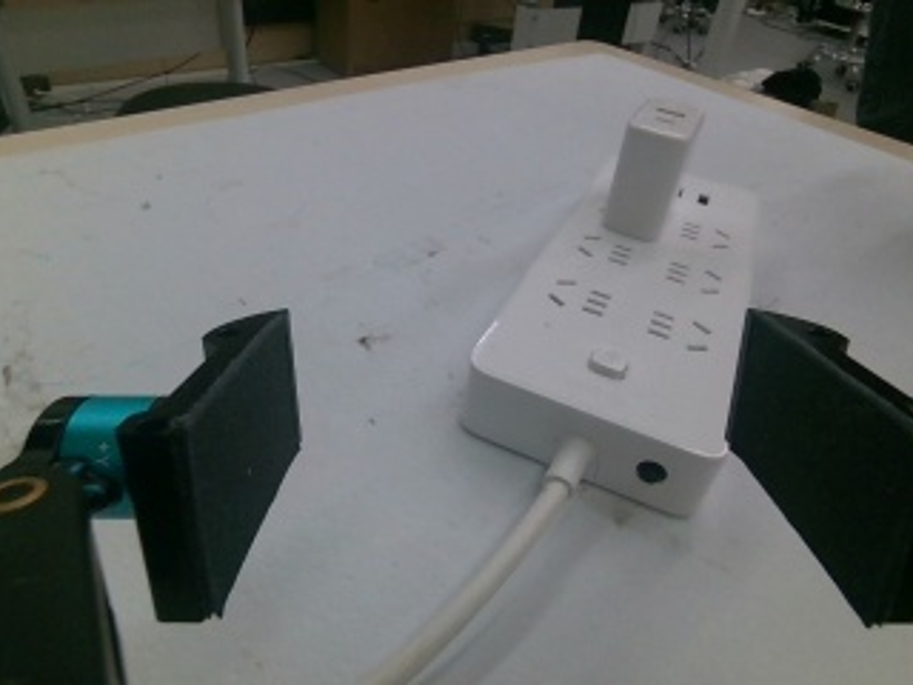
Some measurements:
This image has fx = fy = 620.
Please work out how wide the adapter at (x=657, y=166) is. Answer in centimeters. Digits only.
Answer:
2.8
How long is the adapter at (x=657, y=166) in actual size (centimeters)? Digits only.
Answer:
6.2
